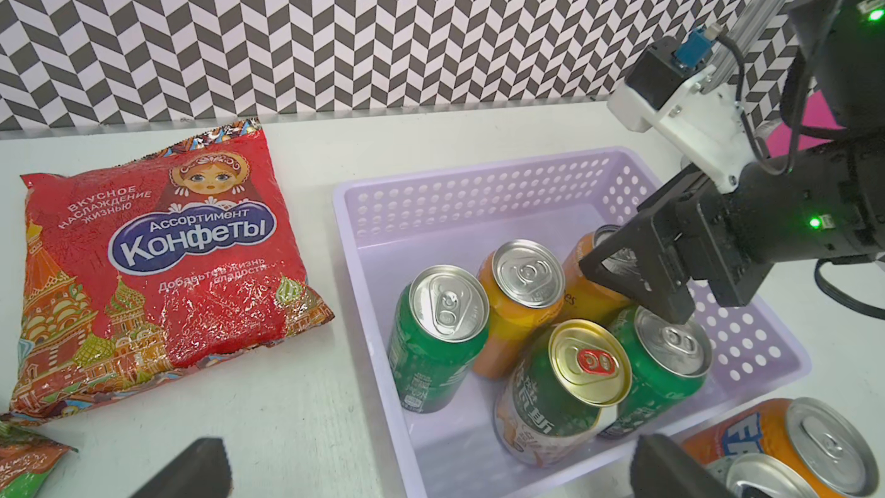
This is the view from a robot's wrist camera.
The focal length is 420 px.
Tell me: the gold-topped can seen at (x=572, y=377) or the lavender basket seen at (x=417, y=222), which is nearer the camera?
The gold-topped can
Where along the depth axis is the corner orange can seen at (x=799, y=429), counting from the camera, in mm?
268 mm
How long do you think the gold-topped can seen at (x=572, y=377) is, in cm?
11.4 cm
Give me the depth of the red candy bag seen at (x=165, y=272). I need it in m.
0.331 m
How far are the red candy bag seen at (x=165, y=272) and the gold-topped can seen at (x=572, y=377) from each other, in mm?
305 mm
